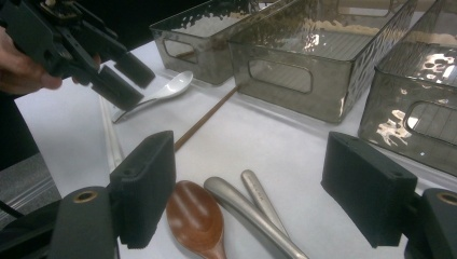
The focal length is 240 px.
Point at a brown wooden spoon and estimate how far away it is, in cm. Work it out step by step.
Pixel: (196, 219)
Edges: (167, 221), (222, 218)
Span in the image = sqrt((222 - 167)^2 + (221 - 218)^2) = 55 px
True span ≈ 4.3 cm
Distance from the camera = focal length * true span / span in the image = 240 * 4.3 / 55 = 18.8 cm
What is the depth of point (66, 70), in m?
0.183
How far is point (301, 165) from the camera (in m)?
0.226
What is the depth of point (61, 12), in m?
0.209
